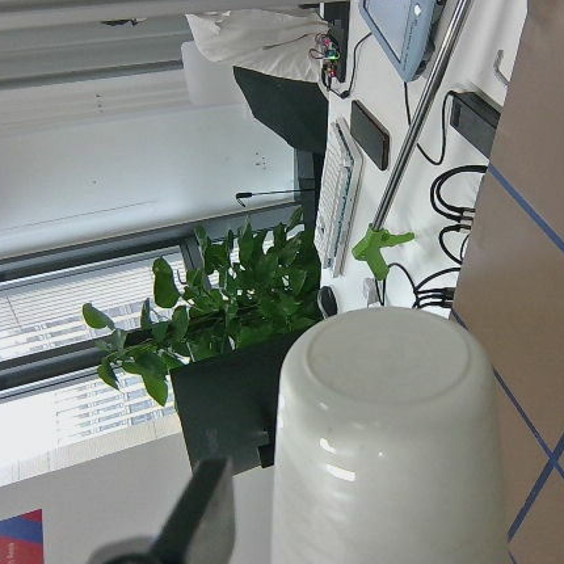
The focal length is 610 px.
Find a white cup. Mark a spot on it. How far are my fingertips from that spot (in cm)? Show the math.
Where the fingertips would meet: pixel (414, 468), depth ≈ 16.0 cm
White cup: pixel (388, 466), depth ≈ 13.9 cm
Forward = object depth - fingertip depth = 13.9 - 16.0 = -2.1 cm
Right of the fingertips ≈ -0.7 cm
Down from the fingertips ≈ -0.8 cm
Total distance = sqrt(forward^2 + right^2 + down^2) = sqrt((-2.1)^2 + (-0.7)^2 + (-0.8)^2) = 2.4 cm
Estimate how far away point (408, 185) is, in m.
1.05
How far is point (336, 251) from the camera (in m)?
1.47
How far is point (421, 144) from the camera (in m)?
0.97
